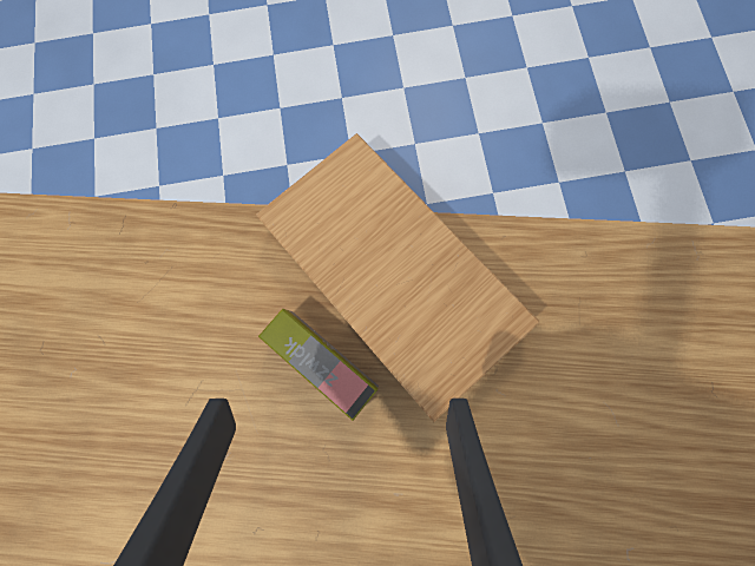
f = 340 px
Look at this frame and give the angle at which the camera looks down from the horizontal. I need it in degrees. 80
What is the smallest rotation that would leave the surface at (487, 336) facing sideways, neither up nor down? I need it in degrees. 90
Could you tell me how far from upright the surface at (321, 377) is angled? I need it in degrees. 90
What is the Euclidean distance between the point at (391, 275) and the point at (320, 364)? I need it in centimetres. 5
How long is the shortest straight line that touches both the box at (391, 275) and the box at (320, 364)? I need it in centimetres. 1
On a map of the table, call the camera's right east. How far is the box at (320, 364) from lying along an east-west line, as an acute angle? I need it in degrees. 40
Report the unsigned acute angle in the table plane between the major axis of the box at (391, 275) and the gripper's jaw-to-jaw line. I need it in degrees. 49
